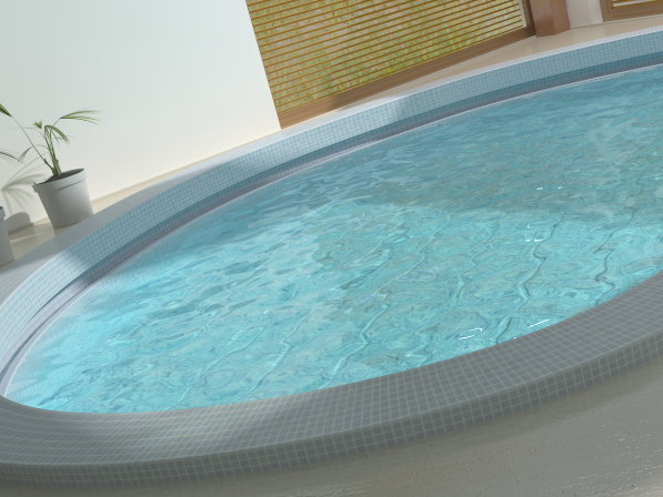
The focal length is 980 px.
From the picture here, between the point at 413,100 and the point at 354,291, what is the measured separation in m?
4.46

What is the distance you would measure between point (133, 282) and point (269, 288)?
52.7 inches

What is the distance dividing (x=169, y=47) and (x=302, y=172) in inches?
64.0

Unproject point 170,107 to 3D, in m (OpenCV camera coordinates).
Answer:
(-1.43, -1.27, 8.90)

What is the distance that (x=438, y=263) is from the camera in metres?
5.37

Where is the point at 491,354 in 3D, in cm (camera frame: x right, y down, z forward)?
(53, 35, 324)

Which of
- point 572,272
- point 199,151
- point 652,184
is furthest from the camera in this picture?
point 199,151

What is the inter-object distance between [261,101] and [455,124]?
1.88 metres

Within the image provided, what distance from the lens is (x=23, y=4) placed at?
8.05 m

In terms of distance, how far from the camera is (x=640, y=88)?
8574mm

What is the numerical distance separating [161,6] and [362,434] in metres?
6.59

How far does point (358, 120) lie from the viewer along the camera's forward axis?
9146 mm

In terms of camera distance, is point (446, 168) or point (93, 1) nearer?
point (446, 168)

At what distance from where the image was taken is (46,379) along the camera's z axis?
5.25m

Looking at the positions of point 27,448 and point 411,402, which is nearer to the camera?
point 411,402

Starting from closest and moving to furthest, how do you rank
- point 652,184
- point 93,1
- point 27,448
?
point 27,448
point 652,184
point 93,1

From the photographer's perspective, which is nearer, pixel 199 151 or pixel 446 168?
pixel 446 168

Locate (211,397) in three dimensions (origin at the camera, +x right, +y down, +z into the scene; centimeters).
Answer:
(-53, 66, 442)

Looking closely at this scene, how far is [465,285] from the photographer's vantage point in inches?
194

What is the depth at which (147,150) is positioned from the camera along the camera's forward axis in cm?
879

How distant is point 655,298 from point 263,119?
6618 mm

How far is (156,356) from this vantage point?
514 cm

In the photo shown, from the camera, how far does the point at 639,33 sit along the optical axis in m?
9.42
